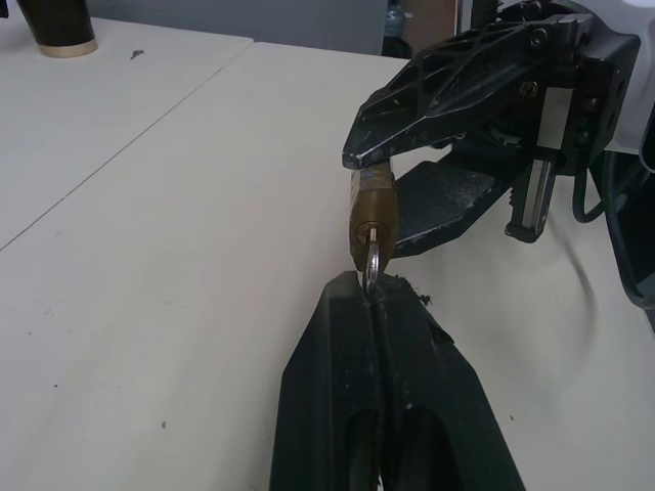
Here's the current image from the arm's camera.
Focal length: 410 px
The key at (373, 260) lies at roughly 92 mm from the camera.
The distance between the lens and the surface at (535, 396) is 188 mm.
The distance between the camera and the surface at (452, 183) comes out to 134 mm.
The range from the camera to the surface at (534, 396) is 188 mm.
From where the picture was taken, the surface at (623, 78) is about 120 mm away.
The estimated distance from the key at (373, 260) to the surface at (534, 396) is 146 mm.
